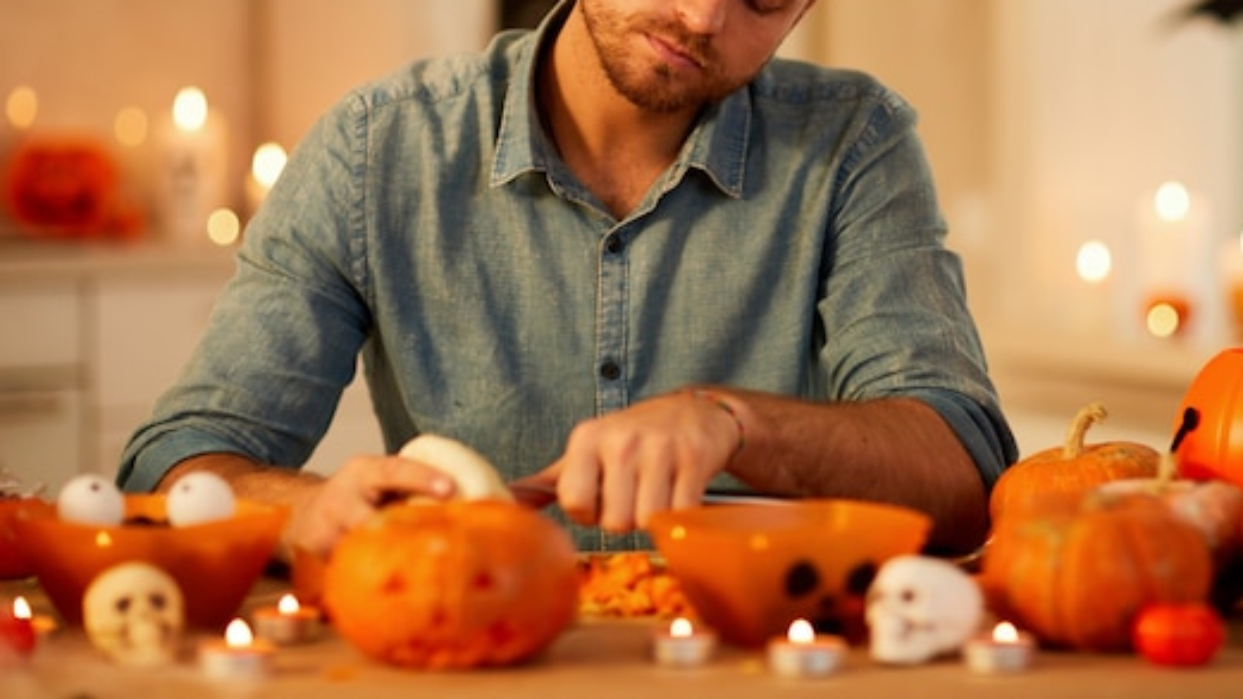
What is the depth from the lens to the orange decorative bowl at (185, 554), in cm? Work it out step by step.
Edges: (17, 532), (280, 542)
Real size parallel to the image plane ≈ 15.6 cm
Size in pixels = sqrt((280 - 17)^2 + (542 - 532)^2) = 263 px
Focal length ≈ 3280 px
Distance from the camera = focal length * real size / size in pixels = 3280 * 15.6 / 263 = 194.6 cm
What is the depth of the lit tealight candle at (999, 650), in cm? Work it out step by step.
Edges: (964, 648), (1034, 648)
Real size parallel to the image plane ≈ 3.9 cm
Size in pixels = 1034 - 964 = 70 px
Distance from the camera = focal length * real size / size in pixels = 3280 * 3.9 / 70 = 182.7 cm
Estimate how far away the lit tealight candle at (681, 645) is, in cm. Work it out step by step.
Edges: (653, 642), (716, 642)
Real size parallel to the image plane ≈ 3.5 cm
Size in pixels = 716 - 653 = 63 px
Distance from the camera = focal length * real size / size in pixels = 3280 * 3.5 / 63 = 182.2 cm
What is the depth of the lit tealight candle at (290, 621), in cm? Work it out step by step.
Edges: (250, 619), (321, 618)
Real size parallel to the image plane ≈ 4.1 cm
Size in pixels = sqrt((321 - 250)^2 + (619 - 618)^2) = 71 px
Distance from the camera = focal length * real size / size in pixels = 3280 * 4.1 / 71 = 189.4 cm
